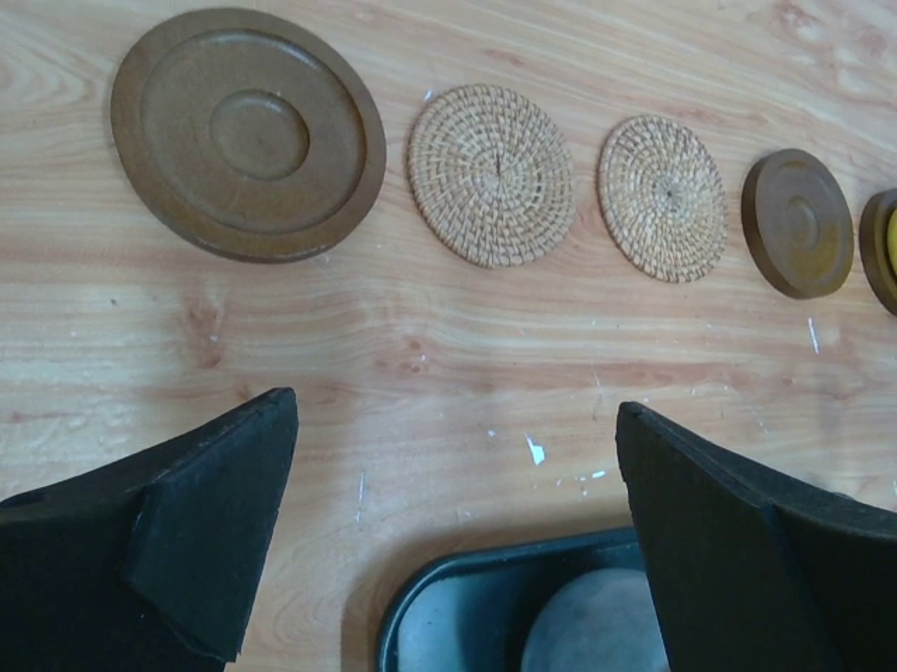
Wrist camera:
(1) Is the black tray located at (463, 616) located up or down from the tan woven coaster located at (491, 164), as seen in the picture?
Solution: Down
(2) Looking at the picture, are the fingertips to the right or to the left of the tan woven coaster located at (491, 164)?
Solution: Left
